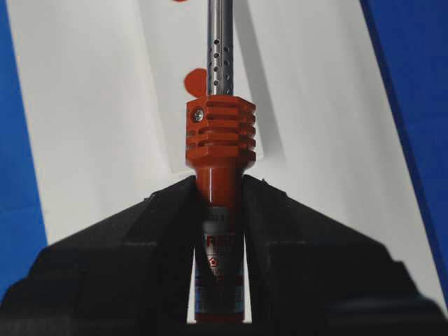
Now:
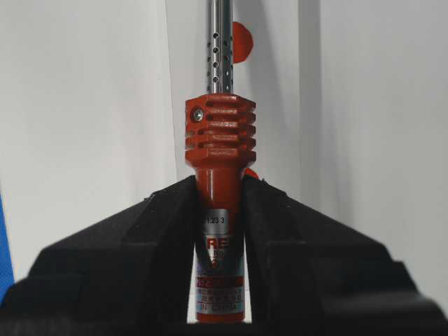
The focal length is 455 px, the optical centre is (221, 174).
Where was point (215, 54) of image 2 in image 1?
moved
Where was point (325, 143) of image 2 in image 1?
[266, 57]
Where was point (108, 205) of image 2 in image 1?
[110, 126]
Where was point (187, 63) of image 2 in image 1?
[156, 13]
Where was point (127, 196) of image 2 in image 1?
[124, 117]
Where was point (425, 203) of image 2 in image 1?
[353, 90]
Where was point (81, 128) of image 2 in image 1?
[87, 74]
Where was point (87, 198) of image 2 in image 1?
[94, 124]
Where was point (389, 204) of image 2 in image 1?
[325, 95]
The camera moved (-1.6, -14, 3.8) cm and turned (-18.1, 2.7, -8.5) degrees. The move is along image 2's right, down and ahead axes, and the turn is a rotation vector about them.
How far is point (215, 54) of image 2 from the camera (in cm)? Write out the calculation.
Match in image 1: it moved, so can't triangulate
Depth ≈ 15.4 cm
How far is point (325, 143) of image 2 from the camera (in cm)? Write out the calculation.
Match in image 1: (266, 57)
Lens distortion: small
Without the rotation = (266, 57) rotated by (18.1, -2.7, 8.5) degrees = (280, -106)
Parallax in y = -106 - 143 = -249 px
Pixels from centre = -106 - 174 = -280 px
Depth = (focal length × move down - pixels from centre × move ahead) / parallax = (455 × (-14) - (-280) × 3.8) / (-249) = (-6370 - (-1064)) / (-249) = -5306 / (-249) = 21.3 cm
